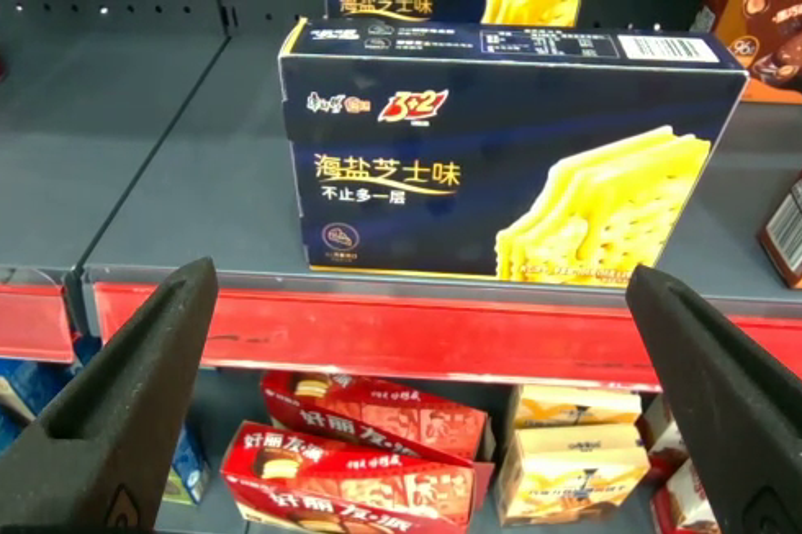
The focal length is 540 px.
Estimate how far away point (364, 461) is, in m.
0.495
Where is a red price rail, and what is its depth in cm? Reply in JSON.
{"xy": [432, 328], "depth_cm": 24.5}
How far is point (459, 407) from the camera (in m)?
0.523
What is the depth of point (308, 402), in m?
0.536
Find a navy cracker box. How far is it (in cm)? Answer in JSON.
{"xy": [501, 144], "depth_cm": 19.5}
